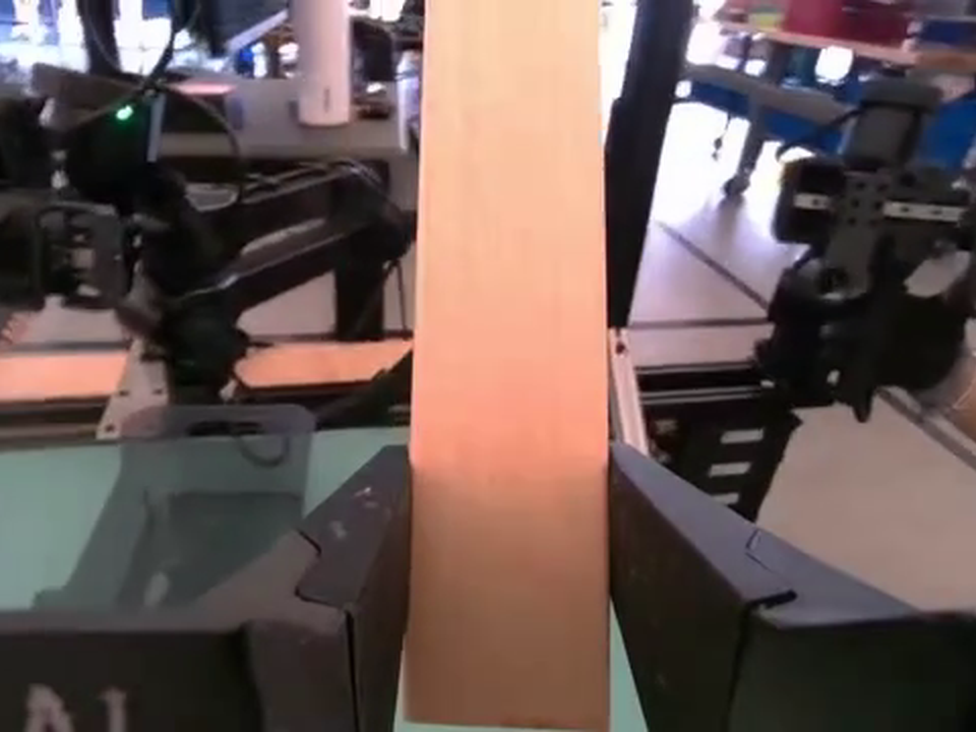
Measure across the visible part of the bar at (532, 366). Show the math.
Real size ≈ 3.0 cm
Endpoints: (413, 366), (606, 366)
Apparent size = 606 - 413 = 193 px
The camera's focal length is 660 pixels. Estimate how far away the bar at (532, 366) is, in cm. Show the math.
Depth = focal length · real size / apparent size = 660 · 3.0 / 193 = 10.3 cm
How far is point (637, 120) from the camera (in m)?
0.485
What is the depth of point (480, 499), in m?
0.096
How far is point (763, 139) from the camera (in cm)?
405.4
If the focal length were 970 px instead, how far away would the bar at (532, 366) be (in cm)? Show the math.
Depth = focal length · real size / apparent size = 970 · 3.0 / 193 = 15.1 cm
